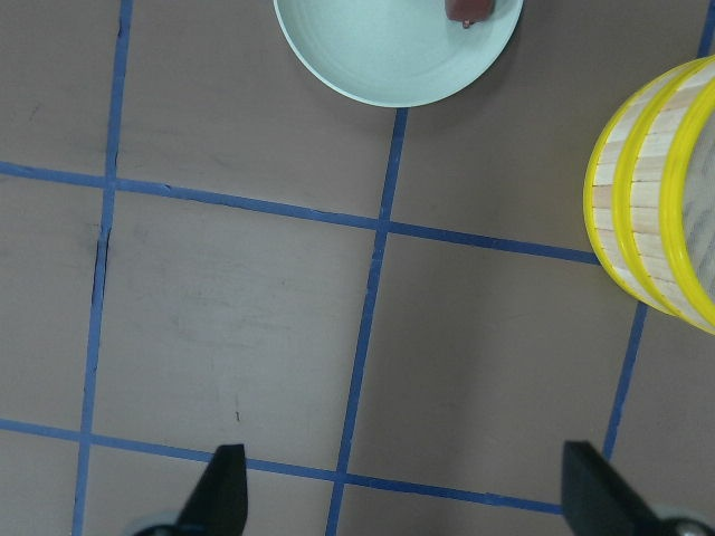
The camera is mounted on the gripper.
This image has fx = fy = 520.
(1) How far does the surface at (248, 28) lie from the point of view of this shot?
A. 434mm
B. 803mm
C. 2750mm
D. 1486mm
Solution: A
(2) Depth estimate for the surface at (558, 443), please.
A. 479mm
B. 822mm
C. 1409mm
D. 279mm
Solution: A
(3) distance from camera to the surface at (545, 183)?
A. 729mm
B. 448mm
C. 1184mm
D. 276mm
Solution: B
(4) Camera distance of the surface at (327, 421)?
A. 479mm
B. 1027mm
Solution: A
